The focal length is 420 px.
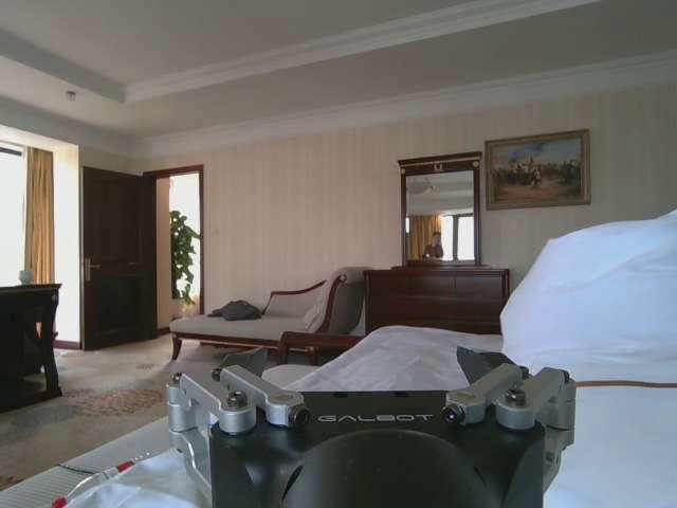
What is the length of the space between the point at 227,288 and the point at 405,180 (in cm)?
222.5

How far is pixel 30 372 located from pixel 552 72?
4742mm

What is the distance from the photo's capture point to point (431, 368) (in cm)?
123.6

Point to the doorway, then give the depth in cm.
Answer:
(185, 249), 516.6 cm

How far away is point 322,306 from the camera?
11.334 feet

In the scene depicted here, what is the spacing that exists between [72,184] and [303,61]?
9.582 ft

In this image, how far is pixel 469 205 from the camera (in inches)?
141.70

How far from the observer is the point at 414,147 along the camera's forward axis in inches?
150.48

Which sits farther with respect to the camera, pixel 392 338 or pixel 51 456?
pixel 51 456

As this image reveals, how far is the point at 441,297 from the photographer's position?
3274mm

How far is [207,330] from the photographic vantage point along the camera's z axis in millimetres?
3741

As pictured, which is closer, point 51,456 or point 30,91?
point 51,456

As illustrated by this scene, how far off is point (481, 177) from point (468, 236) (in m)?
0.522

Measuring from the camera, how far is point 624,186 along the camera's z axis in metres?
3.193

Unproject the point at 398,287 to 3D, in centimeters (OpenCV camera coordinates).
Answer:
(47.7, 23.3, 340.8)

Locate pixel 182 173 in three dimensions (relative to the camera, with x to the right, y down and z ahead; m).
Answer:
(-1.813, -0.988, 4.798)

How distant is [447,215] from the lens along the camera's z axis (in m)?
3.665

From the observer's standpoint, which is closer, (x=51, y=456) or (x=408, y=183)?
(x=51, y=456)
